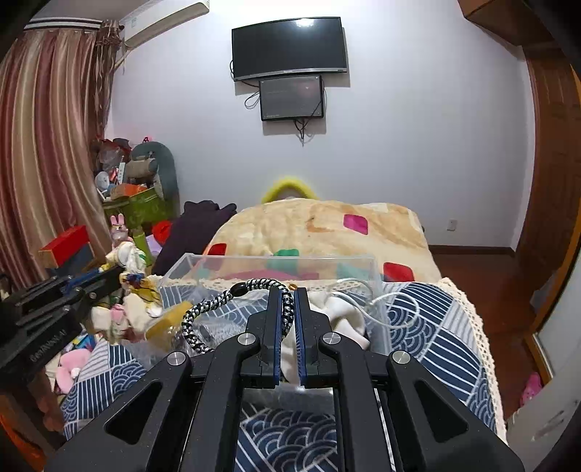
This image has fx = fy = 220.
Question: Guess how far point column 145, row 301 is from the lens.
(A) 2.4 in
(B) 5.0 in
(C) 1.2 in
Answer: (B)

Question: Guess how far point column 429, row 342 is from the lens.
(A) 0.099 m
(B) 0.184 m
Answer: (B)

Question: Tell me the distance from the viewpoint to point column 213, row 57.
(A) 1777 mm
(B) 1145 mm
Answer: (B)

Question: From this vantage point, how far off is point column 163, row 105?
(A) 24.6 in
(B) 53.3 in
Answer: (B)

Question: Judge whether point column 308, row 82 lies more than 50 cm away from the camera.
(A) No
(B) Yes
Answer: (B)

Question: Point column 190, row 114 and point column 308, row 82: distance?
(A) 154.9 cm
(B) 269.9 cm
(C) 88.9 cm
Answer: (C)

